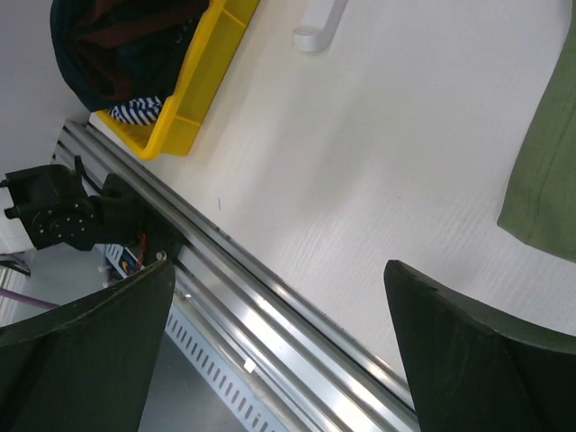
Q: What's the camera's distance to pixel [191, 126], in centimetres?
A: 42.8 centimetres
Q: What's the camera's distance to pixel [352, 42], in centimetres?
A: 33.4 centimetres
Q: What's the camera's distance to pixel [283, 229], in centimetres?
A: 36.3 centimetres
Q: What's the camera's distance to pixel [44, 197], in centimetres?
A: 36.6 centimetres
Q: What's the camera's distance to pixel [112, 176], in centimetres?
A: 53.2 centimetres
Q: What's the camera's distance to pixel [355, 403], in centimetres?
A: 30.9 centimetres
